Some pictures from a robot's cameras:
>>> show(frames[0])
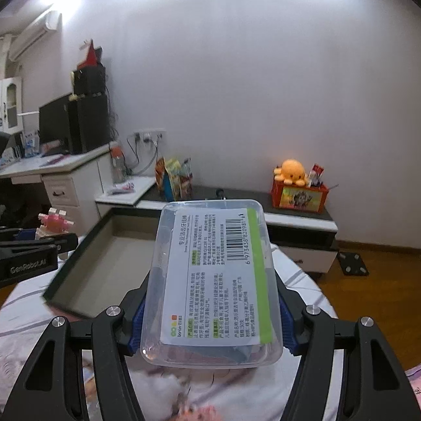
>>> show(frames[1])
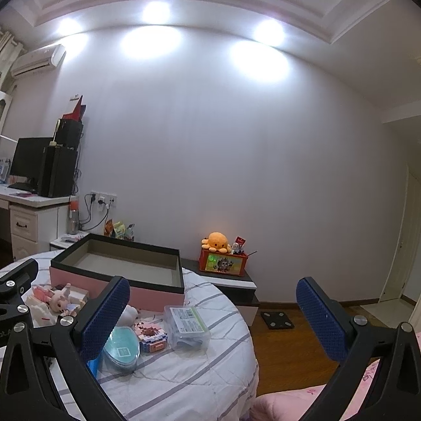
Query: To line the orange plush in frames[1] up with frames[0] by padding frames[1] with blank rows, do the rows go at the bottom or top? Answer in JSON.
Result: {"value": "bottom"}
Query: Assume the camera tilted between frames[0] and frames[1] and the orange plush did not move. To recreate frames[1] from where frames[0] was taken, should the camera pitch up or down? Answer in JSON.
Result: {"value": "up"}
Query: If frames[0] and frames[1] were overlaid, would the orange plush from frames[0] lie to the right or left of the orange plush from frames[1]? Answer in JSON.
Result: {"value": "right"}
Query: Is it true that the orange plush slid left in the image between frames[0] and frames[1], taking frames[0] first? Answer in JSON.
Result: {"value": "yes"}
